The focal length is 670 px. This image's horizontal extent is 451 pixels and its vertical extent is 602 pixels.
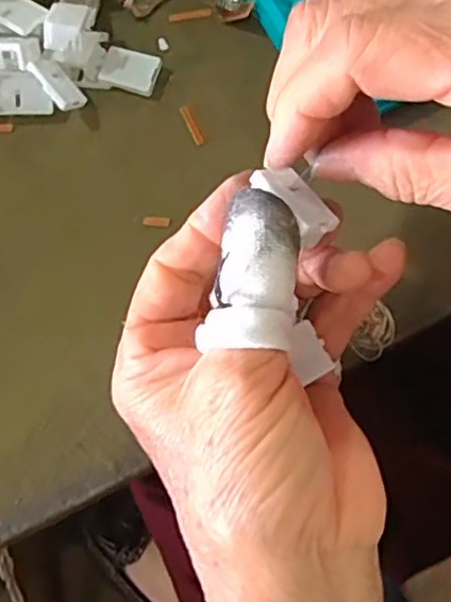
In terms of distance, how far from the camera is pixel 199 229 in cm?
21.8

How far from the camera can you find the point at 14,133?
314mm

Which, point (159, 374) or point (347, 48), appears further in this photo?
point (159, 374)

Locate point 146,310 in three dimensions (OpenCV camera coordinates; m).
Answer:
(-0.026, 0.003, 0.220)

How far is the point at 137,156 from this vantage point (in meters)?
0.311

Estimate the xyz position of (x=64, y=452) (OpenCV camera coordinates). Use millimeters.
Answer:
(-66, 61, 278)

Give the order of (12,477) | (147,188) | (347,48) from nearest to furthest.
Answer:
(347,48), (12,477), (147,188)

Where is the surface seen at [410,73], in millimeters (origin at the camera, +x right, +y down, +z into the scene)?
(44, -54, 155)

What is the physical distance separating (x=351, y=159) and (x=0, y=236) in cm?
18.1

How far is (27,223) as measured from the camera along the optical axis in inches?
12.13

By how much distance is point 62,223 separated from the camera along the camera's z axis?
30.7 cm

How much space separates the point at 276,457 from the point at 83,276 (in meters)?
0.151

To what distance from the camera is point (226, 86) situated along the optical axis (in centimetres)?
32.0

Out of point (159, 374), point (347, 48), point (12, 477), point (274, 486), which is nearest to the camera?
point (347, 48)

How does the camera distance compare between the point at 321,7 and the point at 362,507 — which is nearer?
the point at 321,7

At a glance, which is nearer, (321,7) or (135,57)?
(321,7)

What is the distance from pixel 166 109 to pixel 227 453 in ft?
0.627

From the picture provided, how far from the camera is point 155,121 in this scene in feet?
1.034

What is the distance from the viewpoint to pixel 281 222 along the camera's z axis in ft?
0.640

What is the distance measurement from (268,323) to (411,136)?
0.067 meters

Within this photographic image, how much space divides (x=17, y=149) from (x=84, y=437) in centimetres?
13.9

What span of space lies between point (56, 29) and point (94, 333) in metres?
0.137

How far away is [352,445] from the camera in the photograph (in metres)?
0.211
